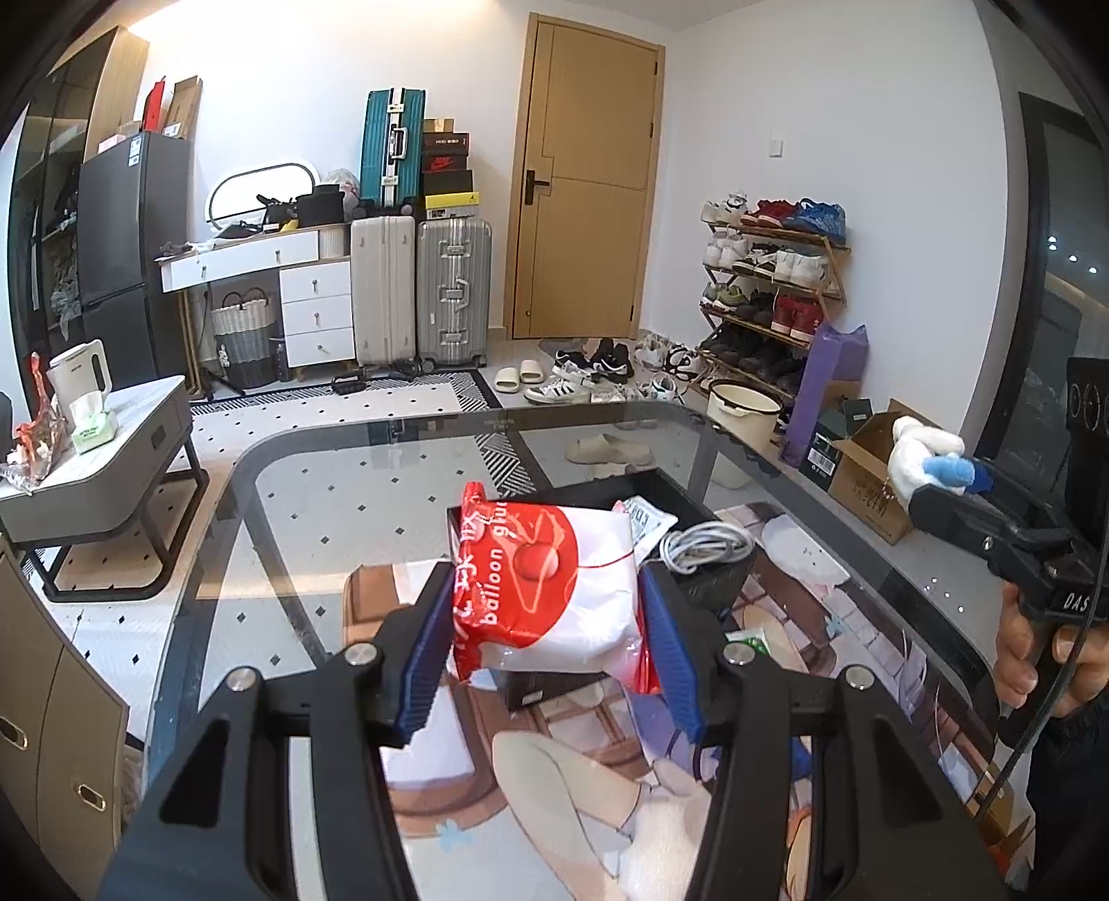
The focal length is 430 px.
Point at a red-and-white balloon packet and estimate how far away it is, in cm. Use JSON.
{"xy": [545, 580], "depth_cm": 10.8}
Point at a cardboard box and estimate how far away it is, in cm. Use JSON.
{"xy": [860, 486], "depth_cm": 114.7}
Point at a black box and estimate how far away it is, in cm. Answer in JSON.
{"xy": [437, 183], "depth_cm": 163.2}
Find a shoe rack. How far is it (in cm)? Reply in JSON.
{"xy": [830, 292], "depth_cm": 129.8}
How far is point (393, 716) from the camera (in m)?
0.06
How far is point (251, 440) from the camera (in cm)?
129.8
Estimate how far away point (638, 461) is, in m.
0.54
